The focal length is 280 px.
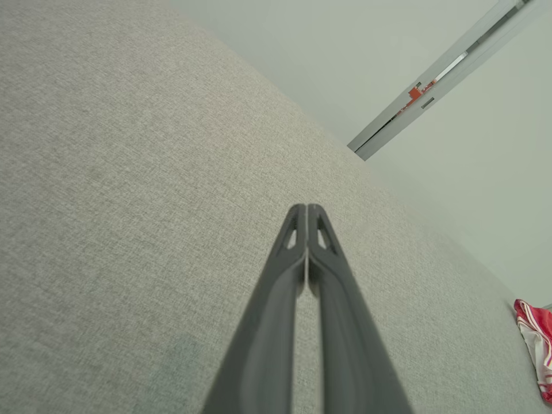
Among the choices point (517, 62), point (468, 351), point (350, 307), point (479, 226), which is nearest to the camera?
point (350, 307)

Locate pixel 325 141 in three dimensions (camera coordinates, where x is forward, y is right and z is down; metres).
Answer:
(0.402, 0.074, -0.097)

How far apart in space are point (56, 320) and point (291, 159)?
241 millimetres

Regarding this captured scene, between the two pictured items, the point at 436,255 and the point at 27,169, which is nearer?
the point at 27,169

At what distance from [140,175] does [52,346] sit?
108 millimetres

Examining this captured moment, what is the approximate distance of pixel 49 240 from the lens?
0.486 feet

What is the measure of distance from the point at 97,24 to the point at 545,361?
73.8 cm

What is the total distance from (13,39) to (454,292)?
526mm

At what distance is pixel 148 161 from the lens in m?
0.205

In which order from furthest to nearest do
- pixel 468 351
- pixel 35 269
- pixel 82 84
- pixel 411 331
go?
1. pixel 468 351
2. pixel 411 331
3. pixel 82 84
4. pixel 35 269

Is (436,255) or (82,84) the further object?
(436,255)

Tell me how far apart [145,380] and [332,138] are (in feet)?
1.243

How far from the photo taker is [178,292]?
0.170 meters

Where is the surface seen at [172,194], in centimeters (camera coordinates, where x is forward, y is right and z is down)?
(20.0, -7.2, -0.9)

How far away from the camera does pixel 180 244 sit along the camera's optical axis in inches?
7.30

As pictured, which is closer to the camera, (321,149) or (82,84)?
(82,84)

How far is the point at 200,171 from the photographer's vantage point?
0.741 ft

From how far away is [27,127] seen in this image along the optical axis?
0.171 m

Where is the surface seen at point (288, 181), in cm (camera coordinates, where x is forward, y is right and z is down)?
(28.5, 1.4, -2.7)

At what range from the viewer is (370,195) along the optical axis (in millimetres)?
383

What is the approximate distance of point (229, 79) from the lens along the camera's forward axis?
34.1 centimetres

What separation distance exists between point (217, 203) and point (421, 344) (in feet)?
0.773

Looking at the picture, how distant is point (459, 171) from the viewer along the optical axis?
2.444ft
